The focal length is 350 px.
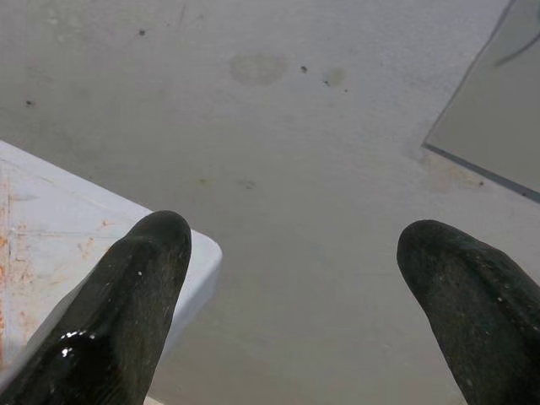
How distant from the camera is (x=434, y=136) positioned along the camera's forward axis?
44.1 centimetres

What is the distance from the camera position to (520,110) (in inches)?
16.09

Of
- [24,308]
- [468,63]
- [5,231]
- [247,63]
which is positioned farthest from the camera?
[247,63]

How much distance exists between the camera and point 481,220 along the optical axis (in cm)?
46.4

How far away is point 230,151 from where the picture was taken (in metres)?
0.51

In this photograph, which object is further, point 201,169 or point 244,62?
point 201,169

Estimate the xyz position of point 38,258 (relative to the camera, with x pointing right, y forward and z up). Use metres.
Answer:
(-0.137, 0.198, -0.033)

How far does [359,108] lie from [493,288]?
416 mm

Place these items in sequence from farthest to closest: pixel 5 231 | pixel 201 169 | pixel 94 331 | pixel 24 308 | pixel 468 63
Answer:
pixel 201 169
pixel 468 63
pixel 5 231
pixel 24 308
pixel 94 331

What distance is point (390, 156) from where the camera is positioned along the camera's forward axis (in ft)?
1.52

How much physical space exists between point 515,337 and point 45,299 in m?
0.20

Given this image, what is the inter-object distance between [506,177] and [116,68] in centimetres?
56.4

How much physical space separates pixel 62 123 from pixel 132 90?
0.499 ft

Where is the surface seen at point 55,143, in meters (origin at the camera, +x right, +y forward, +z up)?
(-0.377, 0.585, 0.100)

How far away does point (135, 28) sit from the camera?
0.49m

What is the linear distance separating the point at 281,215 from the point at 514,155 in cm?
31.5

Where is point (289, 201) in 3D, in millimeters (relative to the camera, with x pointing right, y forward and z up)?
(21, 520, 1)

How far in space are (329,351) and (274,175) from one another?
0.33m

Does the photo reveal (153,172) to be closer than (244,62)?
No

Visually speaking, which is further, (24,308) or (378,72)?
(378,72)

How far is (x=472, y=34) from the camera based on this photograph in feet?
1.30

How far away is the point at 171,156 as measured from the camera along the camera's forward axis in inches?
21.30

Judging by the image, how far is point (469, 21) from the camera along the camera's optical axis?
1.289 ft
